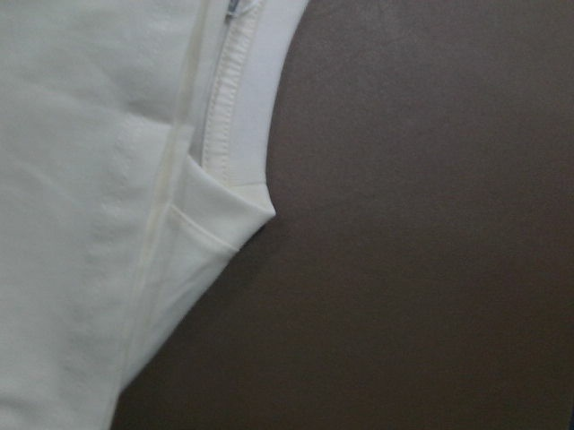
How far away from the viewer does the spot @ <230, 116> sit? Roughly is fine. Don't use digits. eighteen centimetres
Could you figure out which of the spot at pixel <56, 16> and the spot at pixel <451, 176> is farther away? the spot at pixel <451, 176>
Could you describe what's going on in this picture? A folded white garment, likely a shirt, lies on the left side of a plain dark brown surface. Its curved, stitched band shows near the top, and the fabric comes to a point beside it. The rest of the surface, to the right, is empty.
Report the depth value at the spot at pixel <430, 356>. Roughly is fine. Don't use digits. twenty centimetres
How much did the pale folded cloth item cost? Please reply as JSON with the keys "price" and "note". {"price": null, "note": "The photo doesn't show what it cost, so I can't tell."}
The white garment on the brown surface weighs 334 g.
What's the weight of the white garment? The white garment weighs 334 g.
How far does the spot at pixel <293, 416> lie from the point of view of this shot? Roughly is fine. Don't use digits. eighteen centimetres
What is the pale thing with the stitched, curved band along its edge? It looks like a folded white garment, probably a shirt.
